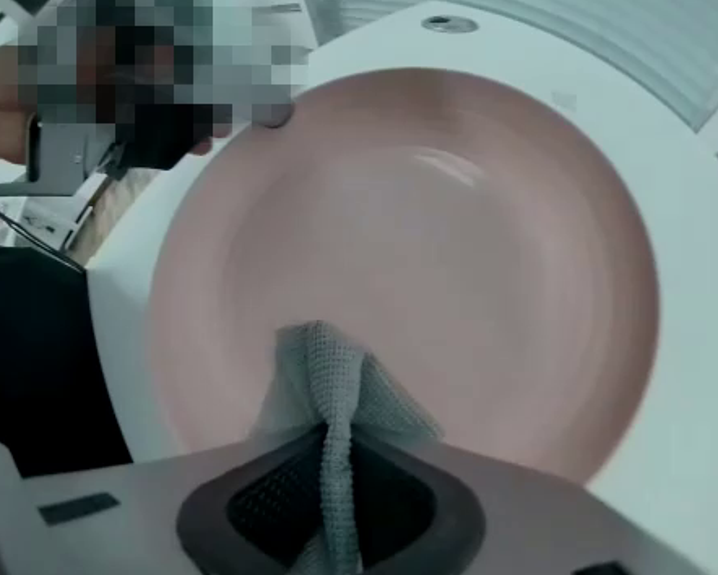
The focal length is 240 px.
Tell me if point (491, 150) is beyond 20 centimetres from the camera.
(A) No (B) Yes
A
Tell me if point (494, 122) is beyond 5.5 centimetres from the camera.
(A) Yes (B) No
A
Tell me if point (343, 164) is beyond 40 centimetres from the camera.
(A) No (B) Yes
A
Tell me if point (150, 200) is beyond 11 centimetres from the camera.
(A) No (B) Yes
B
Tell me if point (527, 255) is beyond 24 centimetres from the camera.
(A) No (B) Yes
A
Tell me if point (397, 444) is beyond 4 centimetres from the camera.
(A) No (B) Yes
B
